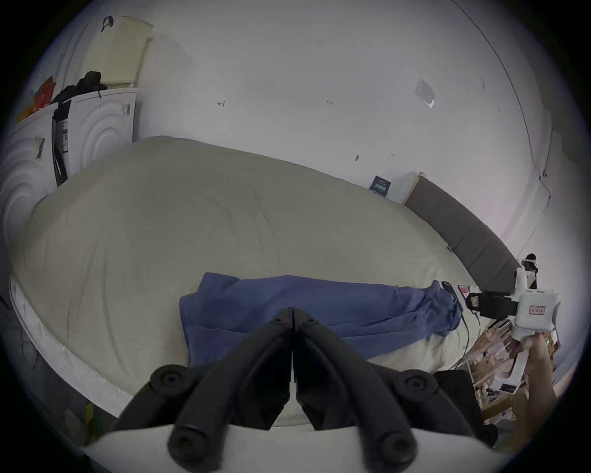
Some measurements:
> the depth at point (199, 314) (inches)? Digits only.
8
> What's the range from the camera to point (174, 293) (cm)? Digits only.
22
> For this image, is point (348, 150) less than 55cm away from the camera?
No.
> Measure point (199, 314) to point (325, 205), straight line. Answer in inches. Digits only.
22
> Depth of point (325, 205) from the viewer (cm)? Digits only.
65
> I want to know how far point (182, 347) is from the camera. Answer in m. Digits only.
0.17
